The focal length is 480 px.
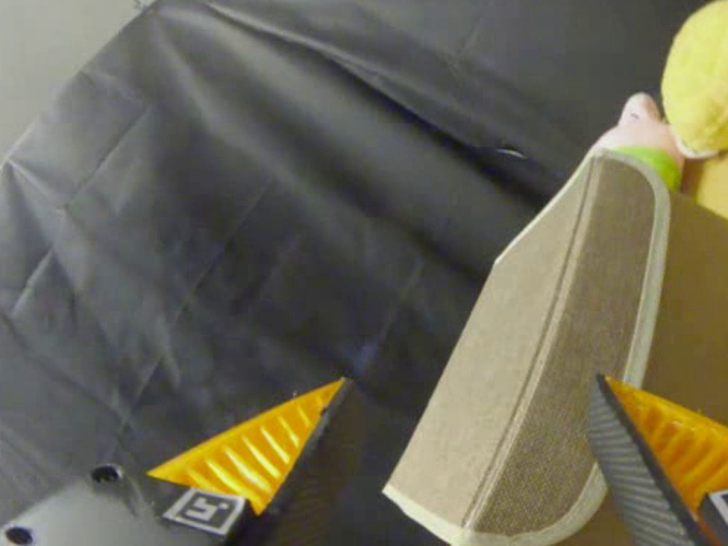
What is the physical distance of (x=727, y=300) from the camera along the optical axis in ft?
0.78

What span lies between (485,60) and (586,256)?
0.78m

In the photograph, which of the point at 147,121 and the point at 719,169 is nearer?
the point at 719,169

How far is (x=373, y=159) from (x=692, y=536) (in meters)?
1.00

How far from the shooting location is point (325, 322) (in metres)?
0.95

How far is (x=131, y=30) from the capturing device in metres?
1.17

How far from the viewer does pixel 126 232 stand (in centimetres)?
100.3

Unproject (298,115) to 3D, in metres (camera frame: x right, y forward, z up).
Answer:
(-0.163, 1.043, 0.401)

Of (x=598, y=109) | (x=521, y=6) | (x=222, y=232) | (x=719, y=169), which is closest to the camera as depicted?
(x=719, y=169)

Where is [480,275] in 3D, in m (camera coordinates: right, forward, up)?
(0.233, 0.954, -0.007)

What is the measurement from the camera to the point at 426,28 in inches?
33.27

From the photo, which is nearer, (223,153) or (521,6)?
(521,6)

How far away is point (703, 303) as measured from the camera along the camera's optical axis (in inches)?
9.19

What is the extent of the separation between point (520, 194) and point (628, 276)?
77.1 cm

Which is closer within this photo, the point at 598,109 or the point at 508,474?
the point at 508,474

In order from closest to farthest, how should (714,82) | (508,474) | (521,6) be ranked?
(508,474), (714,82), (521,6)

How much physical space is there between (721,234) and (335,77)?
3.125 feet

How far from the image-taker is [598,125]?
81.8cm

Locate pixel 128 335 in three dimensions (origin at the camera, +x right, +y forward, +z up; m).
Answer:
(-0.510, 0.941, -0.168)

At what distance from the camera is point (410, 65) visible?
92.4 centimetres

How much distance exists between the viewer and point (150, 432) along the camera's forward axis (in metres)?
0.89

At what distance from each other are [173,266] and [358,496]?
641 millimetres

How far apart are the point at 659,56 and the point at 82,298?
127.8cm
